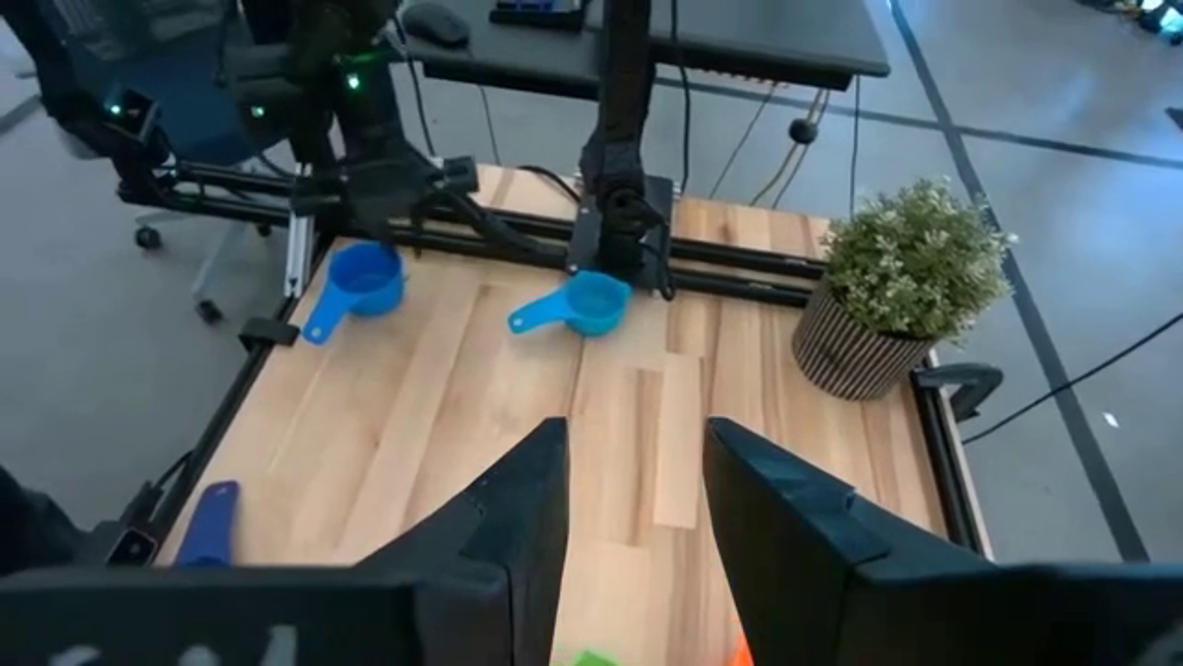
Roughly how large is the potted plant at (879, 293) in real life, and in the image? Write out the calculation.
True span ≈ 23.3 cm
Endpoints: (796, 358), (980, 215)
Span in the image = √((980 - 796)² + (358 - 215)²) = 233 px
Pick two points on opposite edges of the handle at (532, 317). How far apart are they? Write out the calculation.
True span ≈ 6.6 cm
Endpoints: (511, 327), (565, 303)
Span in the image = √((565 - 511)² + (327 - 303)²) = 59 px
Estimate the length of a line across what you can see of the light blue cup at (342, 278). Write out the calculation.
True span ≈ 7.4 cm
Endpoints: (333, 258), (360, 315)
Span in the image = √((360 - 333)² + (315 - 258)²) = 63 px
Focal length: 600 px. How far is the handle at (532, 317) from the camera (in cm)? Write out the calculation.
Distance = focal length · true span / span in the image = 600 · 6.6 / 59 = 67.1 cm
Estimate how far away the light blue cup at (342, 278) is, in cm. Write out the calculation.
Distance = focal length · true span / span in the image = 600 · 7.4 / 63 = 70.5 cm
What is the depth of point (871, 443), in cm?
65.3
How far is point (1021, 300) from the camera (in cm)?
214.9
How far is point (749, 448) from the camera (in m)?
0.090
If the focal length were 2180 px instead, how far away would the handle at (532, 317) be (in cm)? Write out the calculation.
Distance = focal length · true span / span in the image = 2180 · 6.6 / 59 = 243.9 cm
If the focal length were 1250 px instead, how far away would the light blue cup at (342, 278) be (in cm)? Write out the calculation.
Distance = focal length · true span / span in the image = 1250 · 7.4 / 63 = 146.8 cm
